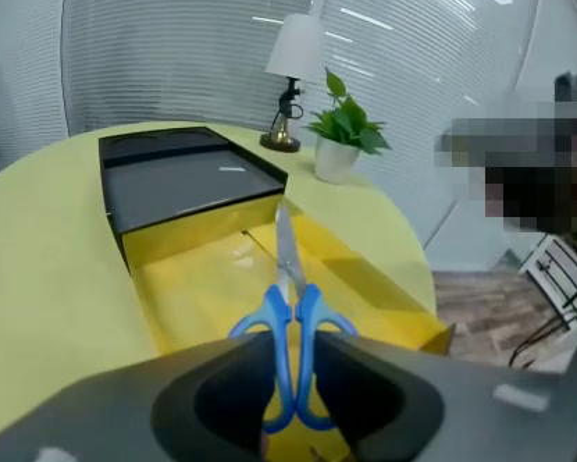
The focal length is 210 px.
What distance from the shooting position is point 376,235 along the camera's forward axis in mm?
346

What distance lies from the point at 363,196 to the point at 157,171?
406 mm

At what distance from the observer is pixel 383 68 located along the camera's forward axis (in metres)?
0.668

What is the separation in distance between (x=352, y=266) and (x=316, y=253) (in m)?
0.050

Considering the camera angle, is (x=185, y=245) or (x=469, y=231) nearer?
(x=185, y=245)

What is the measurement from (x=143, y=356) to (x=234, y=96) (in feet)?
2.863

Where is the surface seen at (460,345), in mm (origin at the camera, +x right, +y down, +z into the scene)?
(1110, 745, 1029)

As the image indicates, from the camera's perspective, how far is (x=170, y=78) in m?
0.650

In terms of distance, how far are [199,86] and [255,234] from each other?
771mm

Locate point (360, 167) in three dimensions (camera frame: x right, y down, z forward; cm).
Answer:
(34.6, -30.3, 94.9)

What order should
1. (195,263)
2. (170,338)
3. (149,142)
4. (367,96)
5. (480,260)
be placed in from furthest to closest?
(480,260) > (367,96) > (149,142) > (195,263) > (170,338)

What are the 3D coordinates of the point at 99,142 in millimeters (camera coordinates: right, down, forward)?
(-293, -136, 243)

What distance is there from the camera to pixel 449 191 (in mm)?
1056

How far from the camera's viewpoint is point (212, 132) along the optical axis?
0.362 meters

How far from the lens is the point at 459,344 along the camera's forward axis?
40.79 inches

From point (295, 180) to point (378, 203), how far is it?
0.642 feet

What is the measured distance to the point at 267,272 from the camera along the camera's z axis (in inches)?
8.98

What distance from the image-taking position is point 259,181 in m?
0.268

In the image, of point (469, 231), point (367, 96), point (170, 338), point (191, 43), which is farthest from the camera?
point (469, 231)

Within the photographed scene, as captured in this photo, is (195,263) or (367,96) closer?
(195,263)

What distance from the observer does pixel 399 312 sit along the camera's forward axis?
0.189 metres

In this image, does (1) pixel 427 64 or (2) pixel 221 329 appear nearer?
(2) pixel 221 329

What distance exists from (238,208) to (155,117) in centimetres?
84.7
